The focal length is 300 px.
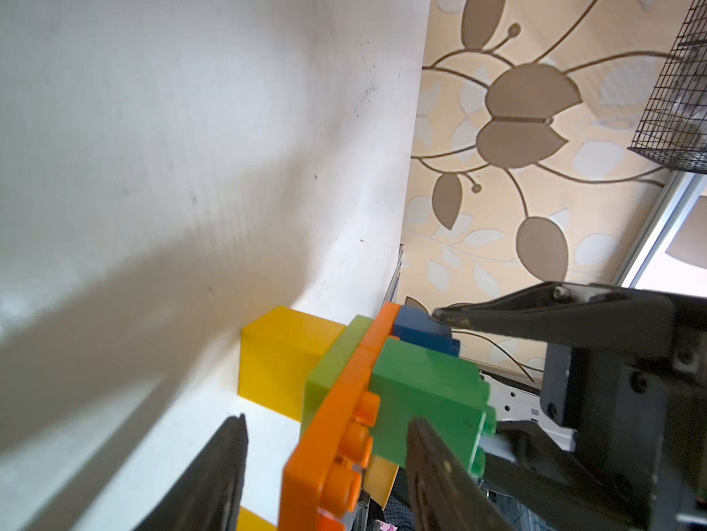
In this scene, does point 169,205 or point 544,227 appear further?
point 544,227

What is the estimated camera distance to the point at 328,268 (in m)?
0.21

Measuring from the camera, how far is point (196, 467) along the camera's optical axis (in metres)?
0.07

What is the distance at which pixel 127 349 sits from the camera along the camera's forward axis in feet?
0.24

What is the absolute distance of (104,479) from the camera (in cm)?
7.3

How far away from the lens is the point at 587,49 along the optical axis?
0.47 meters

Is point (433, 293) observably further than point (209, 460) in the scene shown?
Yes

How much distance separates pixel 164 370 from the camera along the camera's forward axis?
0.09 metres

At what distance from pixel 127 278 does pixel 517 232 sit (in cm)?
66.3

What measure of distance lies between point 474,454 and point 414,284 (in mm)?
641

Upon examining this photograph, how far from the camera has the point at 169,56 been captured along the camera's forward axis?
6.7 centimetres

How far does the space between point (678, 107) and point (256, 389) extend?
550 millimetres

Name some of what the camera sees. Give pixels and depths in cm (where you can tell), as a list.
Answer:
- translucent lime brick (336, 363): 11.0 cm
- long orange brick (331, 423)
- yellow block (276, 354): 12.0 cm

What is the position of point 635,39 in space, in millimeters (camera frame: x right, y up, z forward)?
(391, 295, 449)

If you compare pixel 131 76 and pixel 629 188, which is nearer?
pixel 131 76

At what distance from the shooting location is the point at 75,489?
0.07 metres

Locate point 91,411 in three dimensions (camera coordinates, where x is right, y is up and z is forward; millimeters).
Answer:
(-64, -33, 66)

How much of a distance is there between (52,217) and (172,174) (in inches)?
1.12
